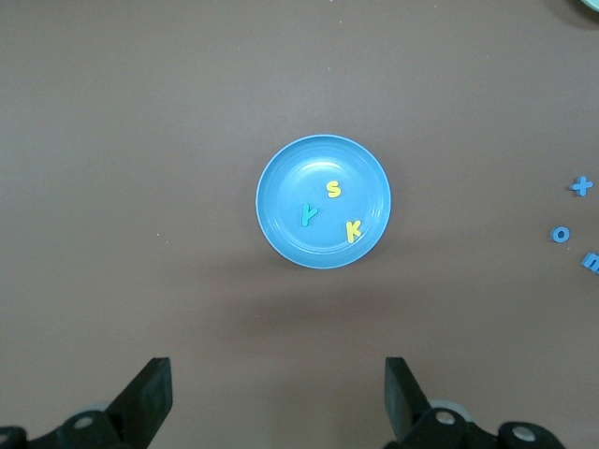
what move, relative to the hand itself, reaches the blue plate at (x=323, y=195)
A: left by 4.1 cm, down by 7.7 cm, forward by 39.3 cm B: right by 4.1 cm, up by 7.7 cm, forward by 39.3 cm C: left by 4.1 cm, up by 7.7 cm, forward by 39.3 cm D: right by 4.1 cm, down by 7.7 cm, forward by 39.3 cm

B

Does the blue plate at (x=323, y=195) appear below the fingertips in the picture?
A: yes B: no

B

